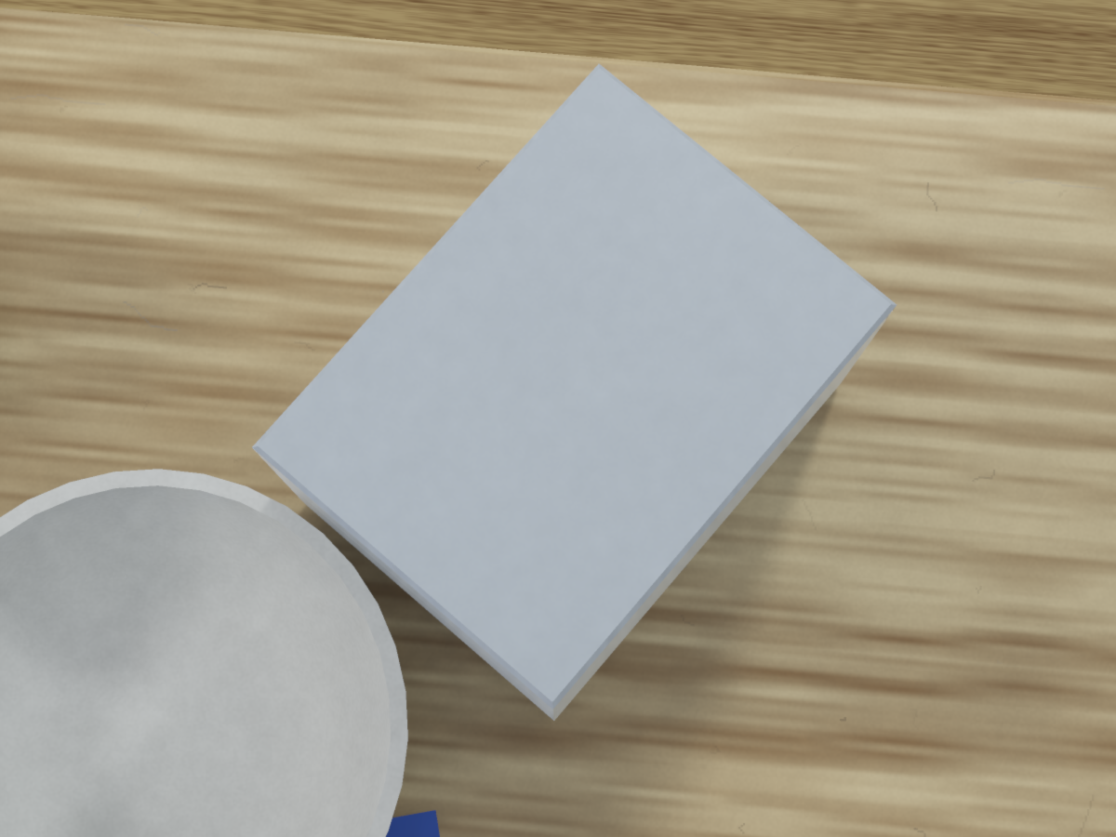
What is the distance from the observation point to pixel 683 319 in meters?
0.30

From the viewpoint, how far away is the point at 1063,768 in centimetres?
35.1

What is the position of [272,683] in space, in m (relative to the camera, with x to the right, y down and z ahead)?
(-0.054, 0.050, 0.350)

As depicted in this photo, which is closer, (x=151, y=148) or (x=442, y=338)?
(x=442, y=338)

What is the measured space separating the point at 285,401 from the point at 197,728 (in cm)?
6.5

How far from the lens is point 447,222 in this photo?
37.2 centimetres

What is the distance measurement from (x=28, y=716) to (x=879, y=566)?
0.16 meters

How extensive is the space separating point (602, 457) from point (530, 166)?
0.165 feet

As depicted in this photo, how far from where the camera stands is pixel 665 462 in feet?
0.97

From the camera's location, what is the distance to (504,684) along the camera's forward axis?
354mm

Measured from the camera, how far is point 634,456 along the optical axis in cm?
29.7

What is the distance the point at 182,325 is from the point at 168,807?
94 millimetres

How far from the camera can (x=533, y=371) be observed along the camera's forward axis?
30.0 cm

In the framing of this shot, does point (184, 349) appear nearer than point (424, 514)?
No

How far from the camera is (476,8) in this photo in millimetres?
1294

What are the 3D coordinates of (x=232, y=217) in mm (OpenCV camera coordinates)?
(-65, -40, 372)
